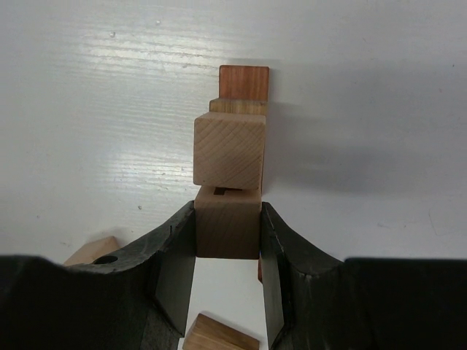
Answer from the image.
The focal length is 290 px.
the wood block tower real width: 30 millimetres
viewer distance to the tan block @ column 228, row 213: 128 millimetres
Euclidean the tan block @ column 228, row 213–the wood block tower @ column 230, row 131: 36 millimetres
